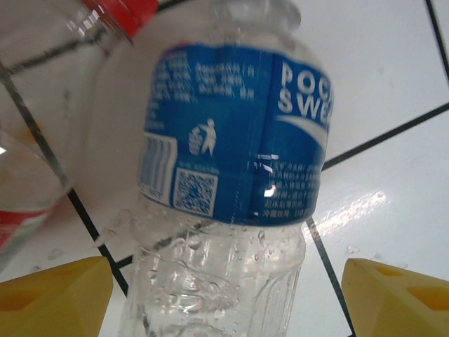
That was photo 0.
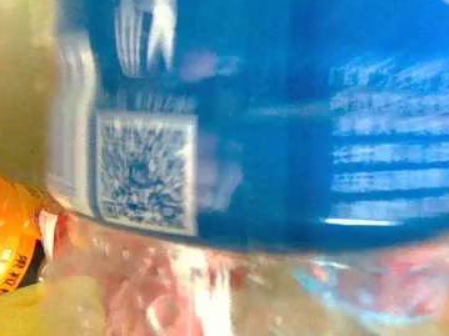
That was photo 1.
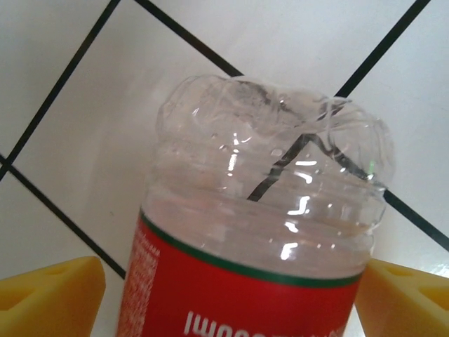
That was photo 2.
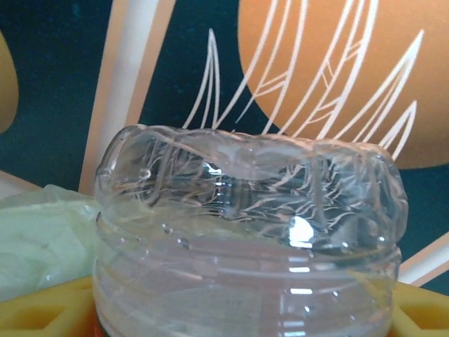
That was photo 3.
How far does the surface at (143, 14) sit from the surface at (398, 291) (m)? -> 0.229
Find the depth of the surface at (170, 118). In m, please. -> 0.273
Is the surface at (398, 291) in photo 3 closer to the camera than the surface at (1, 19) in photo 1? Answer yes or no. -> Yes
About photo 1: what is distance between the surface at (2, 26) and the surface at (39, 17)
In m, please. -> 0.013
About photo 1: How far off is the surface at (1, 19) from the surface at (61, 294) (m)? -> 0.132
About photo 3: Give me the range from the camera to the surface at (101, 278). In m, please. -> 0.081
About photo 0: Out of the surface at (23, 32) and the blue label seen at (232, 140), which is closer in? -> blue label seen at (232, 140)
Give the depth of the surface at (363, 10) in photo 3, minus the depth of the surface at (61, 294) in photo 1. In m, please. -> 0.115
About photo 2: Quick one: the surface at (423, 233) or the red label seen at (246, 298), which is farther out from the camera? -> surface at (423, 233)
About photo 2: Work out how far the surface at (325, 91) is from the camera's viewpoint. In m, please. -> 0.107
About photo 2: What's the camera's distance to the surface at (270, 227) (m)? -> 0.055
